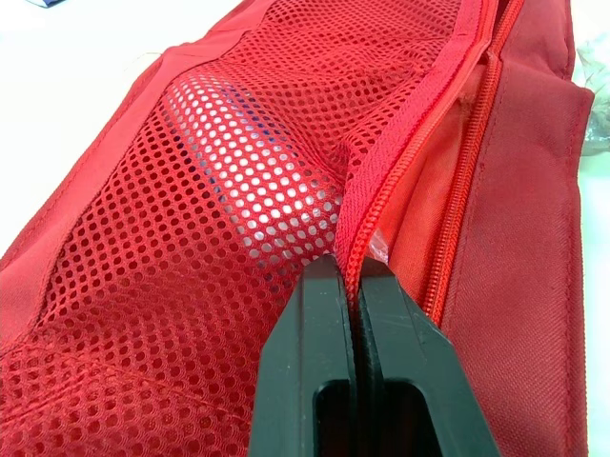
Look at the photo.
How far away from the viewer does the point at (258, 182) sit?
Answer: about 11.8 cm
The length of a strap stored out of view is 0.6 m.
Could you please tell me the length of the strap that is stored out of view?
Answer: It is 0.6 m.
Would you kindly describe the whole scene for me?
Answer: A red item with a mesh panel and a zipper fills most of the view, lying on a pale surface. The dark jaws of a gripper reach in from the bottom and meet its zippered edge. Some clear, crinkled plastic is partly visible at the right.
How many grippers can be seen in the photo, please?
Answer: There is one gripper in the photo.
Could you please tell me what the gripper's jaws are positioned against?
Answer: The gripper's jaws are at the zippered edge of the red mesh item.
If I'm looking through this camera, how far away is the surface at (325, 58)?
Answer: about 15.2 cm
